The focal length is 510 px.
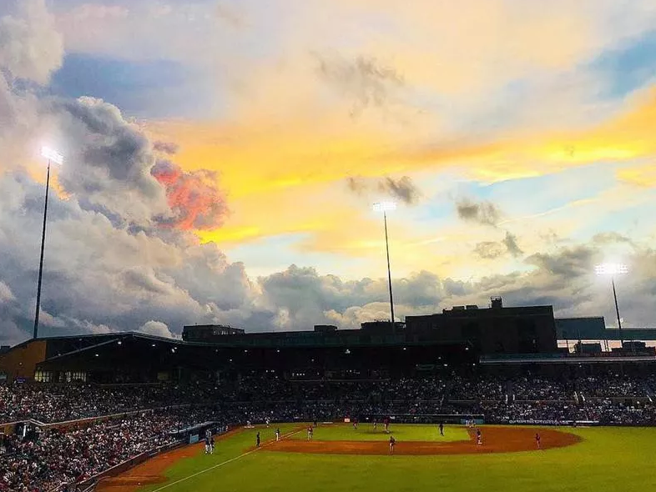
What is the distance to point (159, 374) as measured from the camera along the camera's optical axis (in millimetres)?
77474

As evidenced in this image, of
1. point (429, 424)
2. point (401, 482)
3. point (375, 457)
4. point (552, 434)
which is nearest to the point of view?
point (401, 482)

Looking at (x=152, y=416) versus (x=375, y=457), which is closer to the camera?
(x=375, y=457)

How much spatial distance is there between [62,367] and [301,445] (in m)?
32.6

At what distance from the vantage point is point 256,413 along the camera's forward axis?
7246cm

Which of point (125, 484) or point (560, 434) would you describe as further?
point (560, 434)

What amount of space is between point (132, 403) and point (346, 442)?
26.9 metres

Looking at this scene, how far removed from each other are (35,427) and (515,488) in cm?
3778

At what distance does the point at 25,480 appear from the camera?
32839 mm

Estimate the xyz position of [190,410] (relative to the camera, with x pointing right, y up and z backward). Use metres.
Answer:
(-17.99, -21.60, -66.94)

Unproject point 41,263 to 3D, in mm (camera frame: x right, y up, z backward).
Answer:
(-32652, -1960, -58141)

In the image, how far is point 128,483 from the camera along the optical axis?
35014mm

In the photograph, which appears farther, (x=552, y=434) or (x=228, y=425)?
(x=228, y=425)

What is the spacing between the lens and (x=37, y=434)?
1659 inches

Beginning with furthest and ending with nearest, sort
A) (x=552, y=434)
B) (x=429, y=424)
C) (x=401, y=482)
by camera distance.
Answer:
(x=429, y=424)
(x=552, y=434)
(x=401, y=482)

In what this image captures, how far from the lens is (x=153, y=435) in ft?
167

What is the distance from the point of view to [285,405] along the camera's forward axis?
7654 cm

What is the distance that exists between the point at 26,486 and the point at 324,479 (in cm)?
1868

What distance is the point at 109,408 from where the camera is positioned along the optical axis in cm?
5539

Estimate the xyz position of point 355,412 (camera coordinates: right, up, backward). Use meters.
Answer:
(3.87, -23.07, -70.82)

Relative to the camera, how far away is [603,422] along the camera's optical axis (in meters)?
59.7

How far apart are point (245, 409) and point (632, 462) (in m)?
51.0

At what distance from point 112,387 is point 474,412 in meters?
48.0
